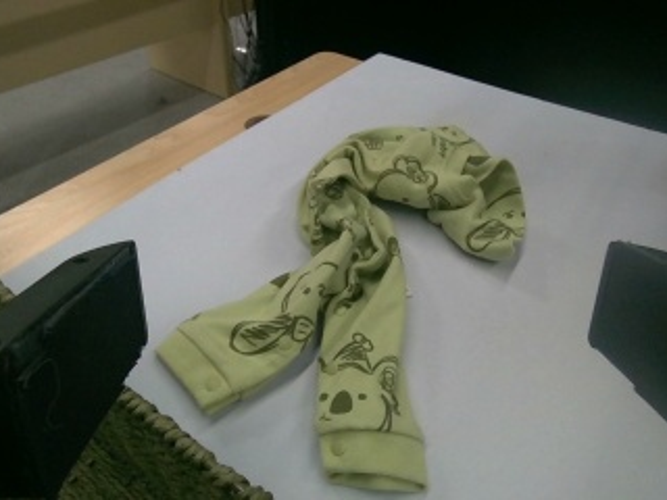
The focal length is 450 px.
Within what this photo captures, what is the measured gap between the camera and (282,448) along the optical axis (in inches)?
10.28

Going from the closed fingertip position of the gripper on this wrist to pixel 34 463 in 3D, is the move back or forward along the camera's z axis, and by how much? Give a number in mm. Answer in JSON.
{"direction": "back", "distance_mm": 54}

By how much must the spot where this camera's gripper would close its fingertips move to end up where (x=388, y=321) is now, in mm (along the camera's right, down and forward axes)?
(30, 45, 188)

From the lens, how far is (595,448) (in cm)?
27.2

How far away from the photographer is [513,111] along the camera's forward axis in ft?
1.871

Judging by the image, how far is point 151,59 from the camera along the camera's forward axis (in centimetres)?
224.8

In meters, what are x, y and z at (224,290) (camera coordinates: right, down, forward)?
(-0.084, 0.031, 0.346)

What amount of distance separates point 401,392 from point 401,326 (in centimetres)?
4.5

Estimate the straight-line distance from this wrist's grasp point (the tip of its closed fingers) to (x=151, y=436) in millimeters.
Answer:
104

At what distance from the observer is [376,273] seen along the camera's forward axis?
0.330 metres

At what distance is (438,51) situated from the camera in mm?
832

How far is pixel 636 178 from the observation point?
1.560 ft

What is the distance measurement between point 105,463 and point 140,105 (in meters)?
2.025

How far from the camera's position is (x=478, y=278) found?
36.7 centimetres

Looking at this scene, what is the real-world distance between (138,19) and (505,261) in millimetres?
1641

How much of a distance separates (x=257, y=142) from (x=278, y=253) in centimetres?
17.4

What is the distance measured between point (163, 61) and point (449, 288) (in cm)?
225.5

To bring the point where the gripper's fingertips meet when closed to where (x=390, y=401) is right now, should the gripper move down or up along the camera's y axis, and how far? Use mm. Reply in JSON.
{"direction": "down", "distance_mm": 84}

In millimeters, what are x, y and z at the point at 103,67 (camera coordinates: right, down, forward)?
(-1160, -919, 2228)

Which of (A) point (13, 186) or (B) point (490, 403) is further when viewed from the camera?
(A) point (13, 186)

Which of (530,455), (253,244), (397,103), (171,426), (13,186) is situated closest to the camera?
(171,426)

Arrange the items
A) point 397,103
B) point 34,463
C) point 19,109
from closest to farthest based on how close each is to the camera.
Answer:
point 34,463 < point 397,103 < point 19,109

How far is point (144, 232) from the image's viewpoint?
1.278 feet

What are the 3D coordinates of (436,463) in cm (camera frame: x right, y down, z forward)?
(5.9, 12.3, 26.1)

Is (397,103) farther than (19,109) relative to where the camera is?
No

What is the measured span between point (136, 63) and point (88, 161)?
0.877 metres

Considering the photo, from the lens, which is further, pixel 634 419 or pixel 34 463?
pixel 634 419
